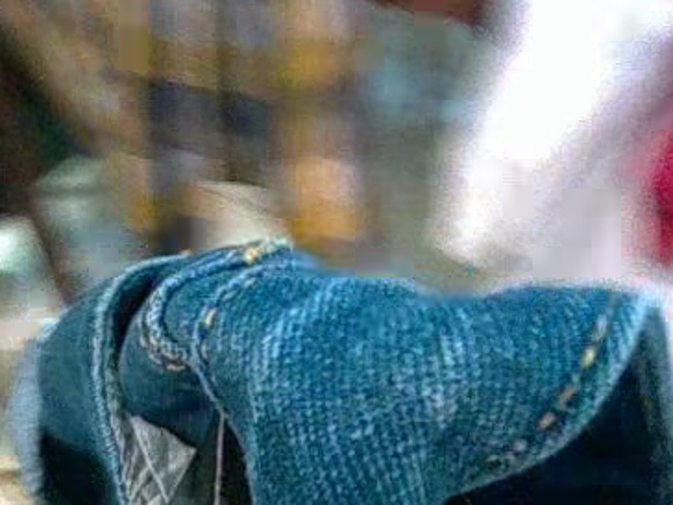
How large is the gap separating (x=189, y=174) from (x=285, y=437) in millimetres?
598

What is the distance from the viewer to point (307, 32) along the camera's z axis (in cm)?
52.8

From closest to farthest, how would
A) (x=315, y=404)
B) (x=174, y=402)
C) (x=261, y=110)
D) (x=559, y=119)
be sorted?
(x=315, y=404)
(x=174, y=402)
(x=559, y=119)
(x=261, y=110)

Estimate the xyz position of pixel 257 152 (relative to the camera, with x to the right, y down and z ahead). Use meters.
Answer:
(-0.067, -0.083, 0.626)

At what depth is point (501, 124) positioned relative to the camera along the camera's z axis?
469 millimetres

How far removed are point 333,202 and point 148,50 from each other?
0.620 feet

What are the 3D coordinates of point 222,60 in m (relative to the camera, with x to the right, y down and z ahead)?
(-0.085, -0.142, 0.557)

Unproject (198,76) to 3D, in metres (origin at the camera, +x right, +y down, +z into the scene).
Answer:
(-0.106, -0.134, 0.573)

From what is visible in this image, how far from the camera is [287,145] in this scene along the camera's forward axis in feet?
1.987

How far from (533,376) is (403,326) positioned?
0.039ft

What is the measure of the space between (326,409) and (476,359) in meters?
0.014

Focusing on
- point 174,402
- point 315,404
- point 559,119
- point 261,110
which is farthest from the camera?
point 261,110

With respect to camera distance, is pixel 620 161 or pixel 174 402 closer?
pixel 174 402

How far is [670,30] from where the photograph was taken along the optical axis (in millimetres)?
381

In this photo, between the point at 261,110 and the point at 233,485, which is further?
the point at 261,110

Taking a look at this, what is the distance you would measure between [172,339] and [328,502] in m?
0.039

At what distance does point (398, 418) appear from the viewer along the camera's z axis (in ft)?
0.206

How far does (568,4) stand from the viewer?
41.3 centimetres

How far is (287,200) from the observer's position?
646mm

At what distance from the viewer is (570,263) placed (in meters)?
0.502

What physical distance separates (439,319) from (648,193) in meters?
0.392

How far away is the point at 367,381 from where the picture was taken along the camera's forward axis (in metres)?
0.064

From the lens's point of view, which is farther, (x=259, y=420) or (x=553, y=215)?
(x=553, y=215)
